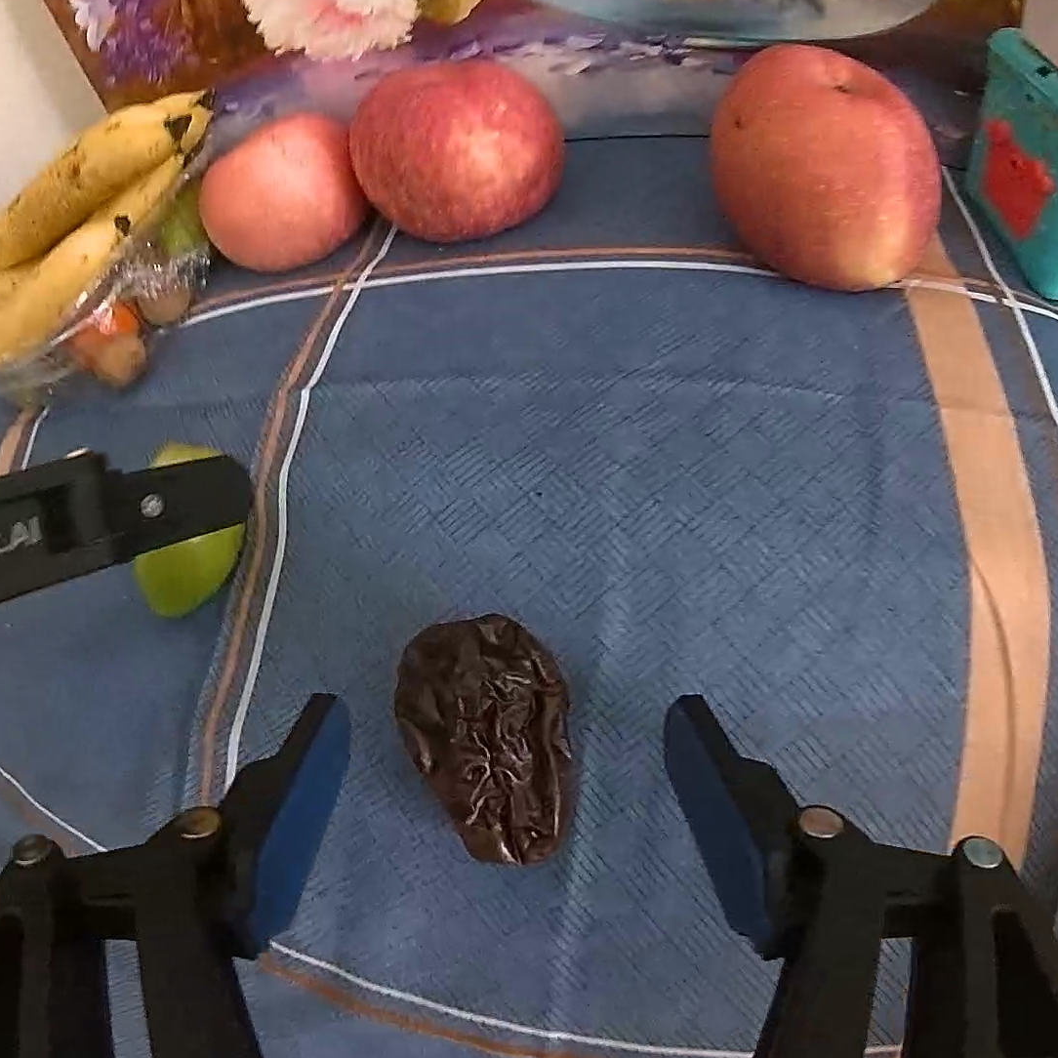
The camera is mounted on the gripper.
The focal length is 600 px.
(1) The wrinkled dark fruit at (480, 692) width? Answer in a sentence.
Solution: The physical width of the wrinkled dark fruit at (480, 692) comes out to 0.034 m.
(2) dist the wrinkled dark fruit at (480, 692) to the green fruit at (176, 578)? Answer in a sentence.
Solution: The estimated distance from the green fruit at (176, 578) to the wrinkled dark fruit at (480, 692) is 0.104 m.
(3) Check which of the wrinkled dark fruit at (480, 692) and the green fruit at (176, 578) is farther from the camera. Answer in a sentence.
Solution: In this photo, of the wrinkled dark fruit at (480, 692) and the green fruit at (176, 578), the more distant one is the green fruit.
